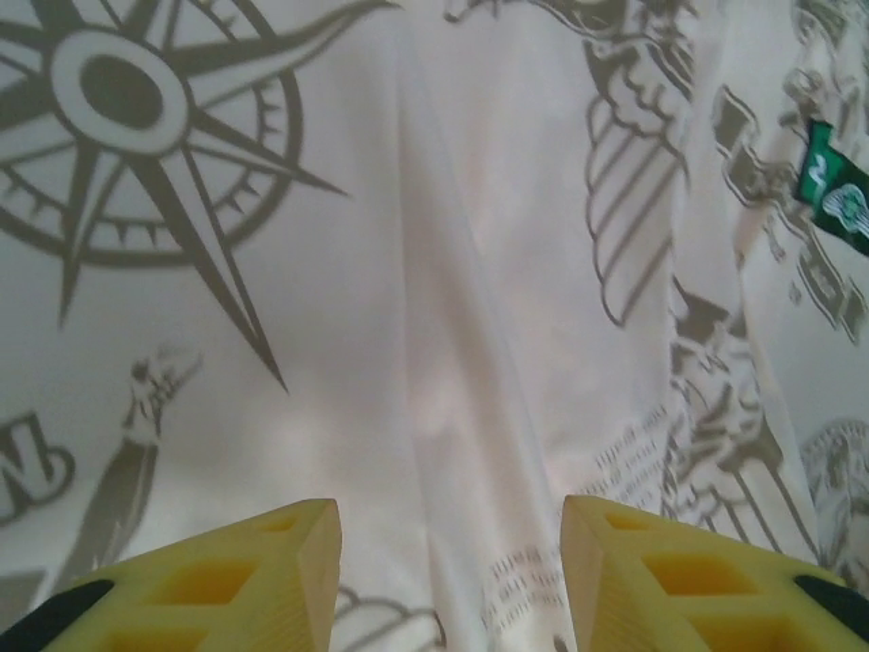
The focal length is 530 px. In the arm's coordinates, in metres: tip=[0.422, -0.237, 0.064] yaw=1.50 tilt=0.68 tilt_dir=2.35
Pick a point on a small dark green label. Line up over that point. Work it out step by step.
Small dark green label: at (831, 189)
Going straight down, the gripper lands at: (367, 476)
Error right in the image ≈ 0.209 m
Error up in the image ≈ 0.100 m
Image right, in the arm's axes = (cos(yaw), sin(yaw)) = (cos(1.50), sin(1.50)) = (0.071, 0.997)
Image up, in the arm's axes = (-sin(yaw), cos(yaw)) = (-0.997, 0.071)
Move = error right × image right + error up × image up = 0.209 × (0.071, 0.997) + 0.100 × (-0.997, 0.071) = (-0.085, 0.215) m
Target = tip + move = (0.422, -0.237) + (-0.085, 0.215) = (0.337, -0.022) m
Distance to move = √((-0.085)² + 0.215²) = 0.231 m
Already lined up (within 0.02 m)? 0.231 ≥ 0.02, so no
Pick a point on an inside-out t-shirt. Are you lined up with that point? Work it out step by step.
Inside-out t-shirt: at (448, 340)
Going straight down, the gripper lands at: (367, 476)
Error right in the image ≈ 0.022 m
Error up in the image ≈ 0.034 m
Image right, in the arm's axes = (cos(yaw), sin(yaw)) = (cos(1.50), sin(1.50)) = (0.071, 0.997)
Image up, in the arm's axes = (-sin(yaw), cos(yaw)) = (-0.997, 0.071)
Move = error right × image right + error up × image up = 0.022 × (0.071, 0.997) + 0.034 × (-0.997, 0.071) = (-0.032, 0.024) m
Target = tip + move = (0.422, -0.237) + (-0.032, 0.024) = (0.390, -0.213) m
Distance to move = √((-0.032)² + 0.024²) = 0.040 m
Lined up (within 0.02 m)? 0.040 ≥ 0.02, so no
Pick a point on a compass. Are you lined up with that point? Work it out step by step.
Compass: at (129, 122)
Going straight down, the gripper lands at: (367, 476)
Error right in the image ≈ -0.053 m
Error up in the image ≈ 0.077 m
Image right, in the arm's axes = (cos(yaw), sin(yaw)) = (cos(1.50), sin(1.50)) = (0.071, 0.997)
Image up, in the arm's axes = (-sin(yaw), cos(yaw)) = (-0.997, 0.071)
Move = error right × image right + error up × image up = -0.053 × (0.071, 0.997) + 0.077 × (-0.997, 0.071) = (-0.081, -0.047) m
Target = tip + move = (0.422, -0.237) + (-0.081, -0.047) = (0.341, -0.284) m
Distance to move = √((-0.081)² + (-0.047)²) = 0.094 m
Lined up (within 0.02 m)? 0.094 ≥ 0.02, so no
